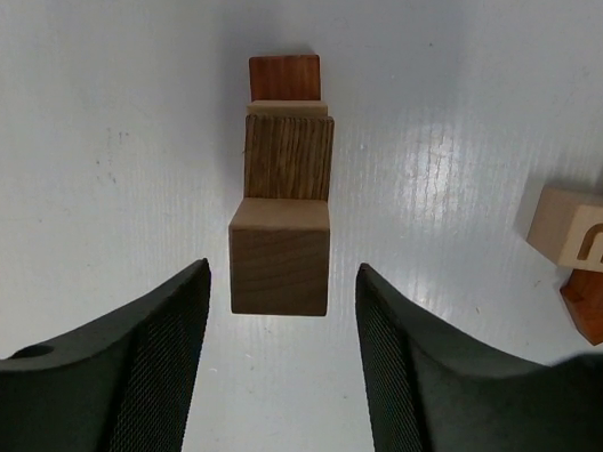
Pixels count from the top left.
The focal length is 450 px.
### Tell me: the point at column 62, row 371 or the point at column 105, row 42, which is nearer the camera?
The point at column 62, row 371.

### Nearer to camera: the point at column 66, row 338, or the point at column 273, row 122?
The point at column 66, row 338.

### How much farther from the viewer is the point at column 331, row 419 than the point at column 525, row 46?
6.9 cm.

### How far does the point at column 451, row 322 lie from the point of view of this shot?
24.0 cm.

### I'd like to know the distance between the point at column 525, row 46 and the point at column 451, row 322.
14.0 cm.

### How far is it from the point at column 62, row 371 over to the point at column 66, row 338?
2.7 cm.

